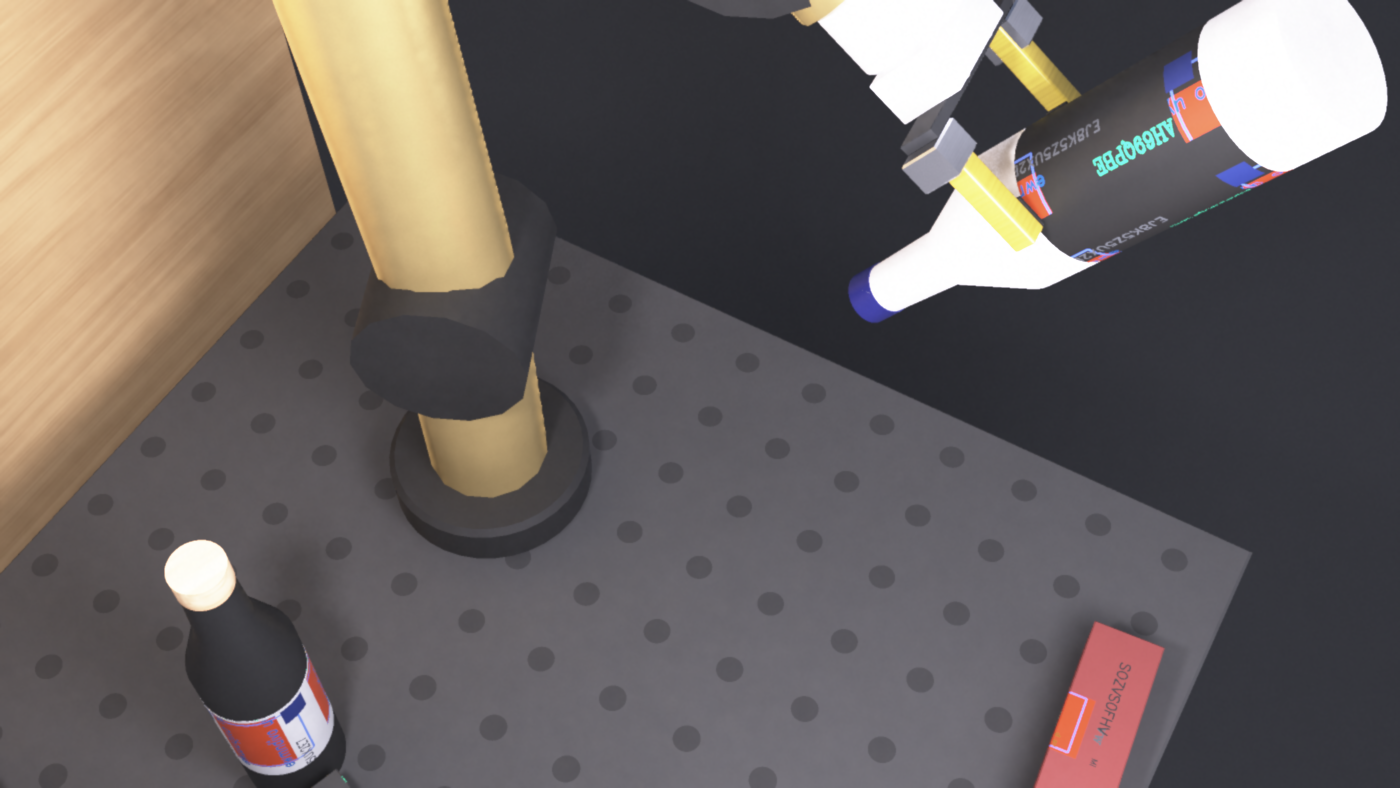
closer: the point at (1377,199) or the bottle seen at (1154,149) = The bottle seen at (1154,149)
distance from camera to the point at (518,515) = 103.8 cm
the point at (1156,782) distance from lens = 176.6 cm
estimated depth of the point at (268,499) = 108.7 cm
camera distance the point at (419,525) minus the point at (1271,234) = -115.2 cm
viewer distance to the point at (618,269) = 119.7 cm
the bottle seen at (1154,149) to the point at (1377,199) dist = 168.4 cm
